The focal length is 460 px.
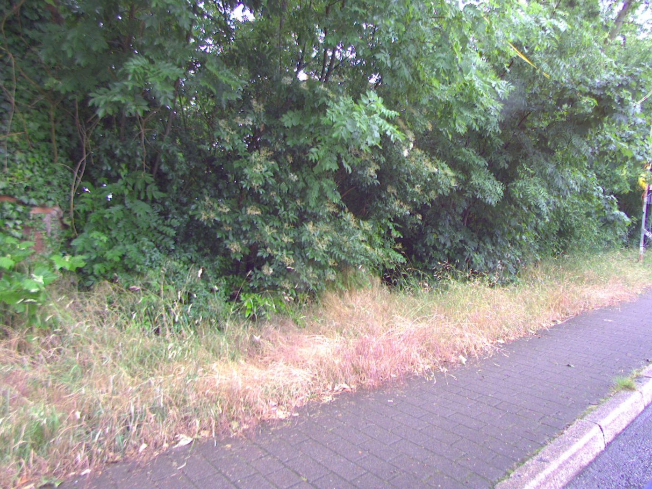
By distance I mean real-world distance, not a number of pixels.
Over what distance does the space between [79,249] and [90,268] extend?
0.19m

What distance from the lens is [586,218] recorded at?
1208 cm

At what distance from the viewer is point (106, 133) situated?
13.1 ft

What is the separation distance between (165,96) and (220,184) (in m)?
1.24

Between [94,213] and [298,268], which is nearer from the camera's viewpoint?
[94,213]

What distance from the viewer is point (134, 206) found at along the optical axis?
4187mm

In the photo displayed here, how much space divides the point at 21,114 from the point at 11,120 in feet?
0.46

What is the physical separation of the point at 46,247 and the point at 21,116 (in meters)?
1.09

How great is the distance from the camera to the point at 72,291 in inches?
159

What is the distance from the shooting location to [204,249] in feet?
16.3

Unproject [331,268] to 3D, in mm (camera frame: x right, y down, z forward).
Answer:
(59, 275, 5594)

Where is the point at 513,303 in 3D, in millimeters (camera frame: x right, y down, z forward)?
(2632, 787, 6622)

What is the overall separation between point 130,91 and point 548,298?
6.31 m

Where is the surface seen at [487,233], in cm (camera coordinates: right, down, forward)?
(311, -22, 905)

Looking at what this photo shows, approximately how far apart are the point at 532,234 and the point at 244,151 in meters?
7.94

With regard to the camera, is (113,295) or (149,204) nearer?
(113,295)

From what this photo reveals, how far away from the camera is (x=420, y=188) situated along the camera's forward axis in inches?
279

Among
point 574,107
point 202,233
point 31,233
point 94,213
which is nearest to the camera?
point 31,233

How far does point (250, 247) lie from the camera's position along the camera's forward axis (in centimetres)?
473

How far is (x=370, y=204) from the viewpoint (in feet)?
20.4

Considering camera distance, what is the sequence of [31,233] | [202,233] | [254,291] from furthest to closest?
1. [254,291]
2. [202,233]
3. [31,233]

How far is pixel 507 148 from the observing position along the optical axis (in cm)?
872

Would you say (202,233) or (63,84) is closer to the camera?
(63,84)
